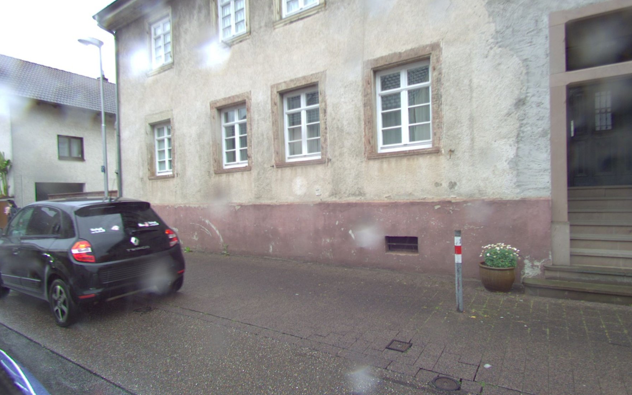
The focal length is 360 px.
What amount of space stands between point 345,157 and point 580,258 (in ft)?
12.5

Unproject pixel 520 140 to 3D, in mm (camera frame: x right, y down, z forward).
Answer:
(2889, -786, 5119)

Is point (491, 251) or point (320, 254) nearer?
point (491, 251)

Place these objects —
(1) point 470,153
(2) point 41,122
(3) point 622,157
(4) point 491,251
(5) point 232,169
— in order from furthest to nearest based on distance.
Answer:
(2) point 41,122, (5) point 232,169, (3) point 622,157, (1) point 470,153, (4) point 491,251

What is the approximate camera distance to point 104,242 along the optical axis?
12.8ft

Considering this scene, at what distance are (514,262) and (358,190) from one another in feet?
8.88

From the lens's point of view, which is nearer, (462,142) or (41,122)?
(462,142)

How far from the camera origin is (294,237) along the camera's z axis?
23.8 ft

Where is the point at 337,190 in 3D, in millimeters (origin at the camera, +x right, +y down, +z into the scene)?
(409, -117, 6723)

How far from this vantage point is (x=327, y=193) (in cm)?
686

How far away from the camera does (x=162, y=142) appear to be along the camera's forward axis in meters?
10.3

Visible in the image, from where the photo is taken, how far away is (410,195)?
19.7ft

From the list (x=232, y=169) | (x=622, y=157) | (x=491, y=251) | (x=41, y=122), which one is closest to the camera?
(x=491, y=251)

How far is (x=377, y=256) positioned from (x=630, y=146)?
4427 millimetres

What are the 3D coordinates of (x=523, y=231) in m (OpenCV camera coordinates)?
(2.91, 0.46, 5.06)

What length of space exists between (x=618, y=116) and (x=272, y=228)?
643 cm

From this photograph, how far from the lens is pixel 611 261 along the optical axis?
4.76 metres

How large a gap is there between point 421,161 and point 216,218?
5.03 m

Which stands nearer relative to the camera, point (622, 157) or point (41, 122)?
point (622, 157)

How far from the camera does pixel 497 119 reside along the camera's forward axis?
5297 mm

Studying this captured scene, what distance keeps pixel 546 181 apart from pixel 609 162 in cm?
206

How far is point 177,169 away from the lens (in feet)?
31.0

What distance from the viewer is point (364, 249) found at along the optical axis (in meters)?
6.39
